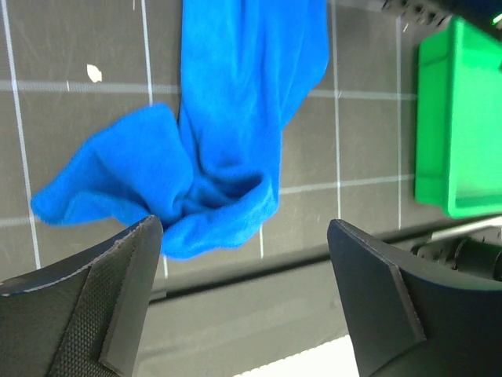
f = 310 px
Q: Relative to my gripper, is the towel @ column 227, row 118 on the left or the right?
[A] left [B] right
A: [A]
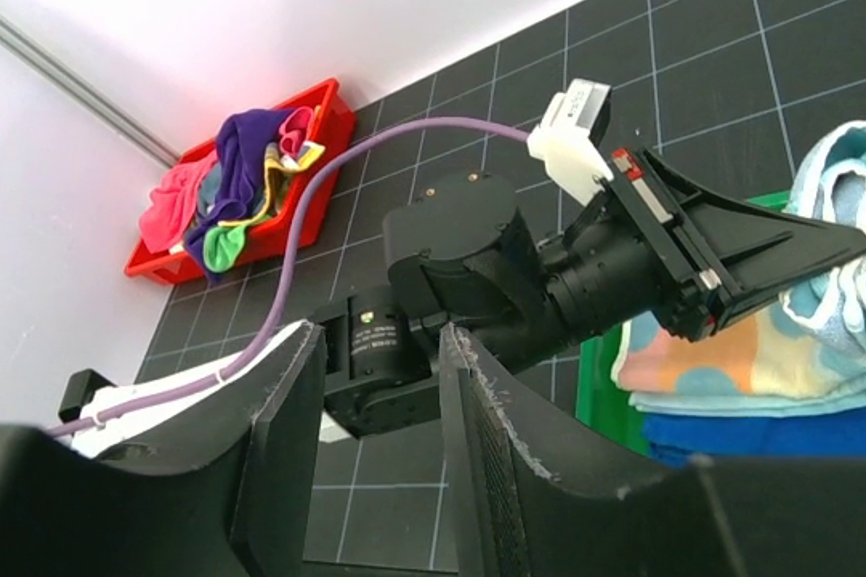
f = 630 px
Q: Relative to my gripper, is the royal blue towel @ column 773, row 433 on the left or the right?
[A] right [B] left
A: [A]
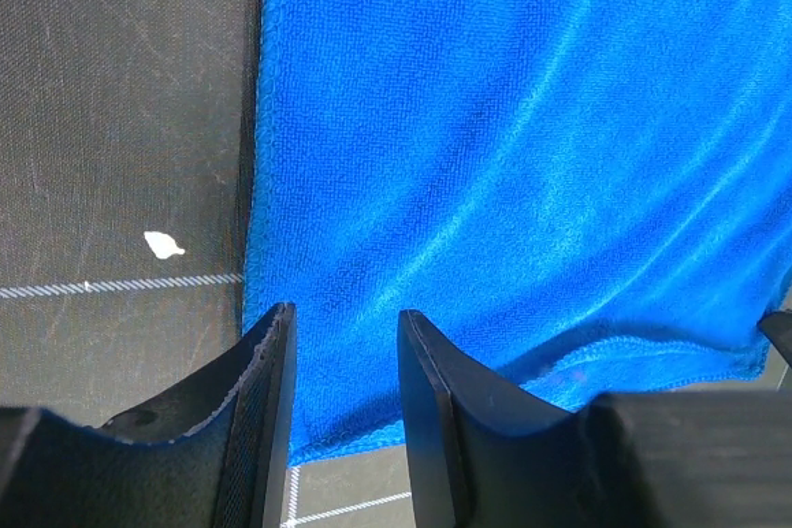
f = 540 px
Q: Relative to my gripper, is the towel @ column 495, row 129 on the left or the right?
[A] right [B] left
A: [A]
